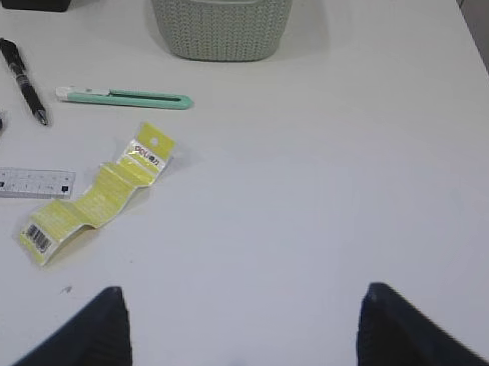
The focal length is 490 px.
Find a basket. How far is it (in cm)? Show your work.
Position in the image: (214, 17)
Opposite edges: (156, 17), (288, 17)
Size in pixels = 288 - 156 = 132 px
Real size ≈ 13.2 cm
Depth = focal length · real size / size in pixels = 490 · 13.2 / 132 = 49.0 cm
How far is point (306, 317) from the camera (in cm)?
36.0
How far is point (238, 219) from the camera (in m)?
0.41
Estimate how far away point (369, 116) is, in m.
0.49
